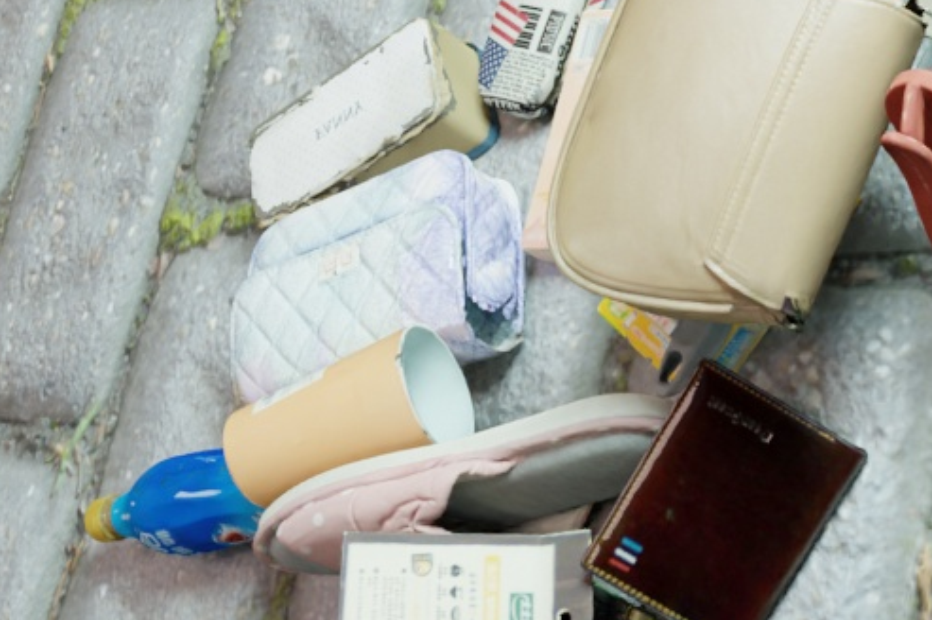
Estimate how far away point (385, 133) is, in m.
1.097
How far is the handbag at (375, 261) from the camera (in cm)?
105.9
